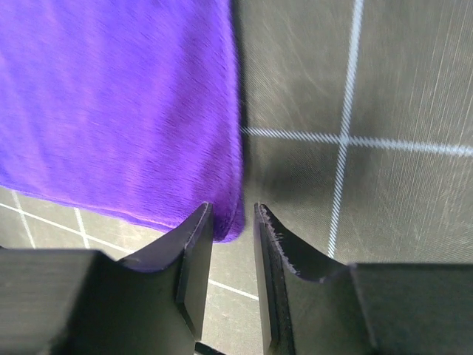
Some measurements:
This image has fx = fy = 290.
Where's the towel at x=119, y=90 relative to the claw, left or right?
Left.

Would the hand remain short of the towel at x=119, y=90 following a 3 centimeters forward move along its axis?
Yes.

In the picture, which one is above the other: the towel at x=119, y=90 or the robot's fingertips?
The towel at x=119, y=90.

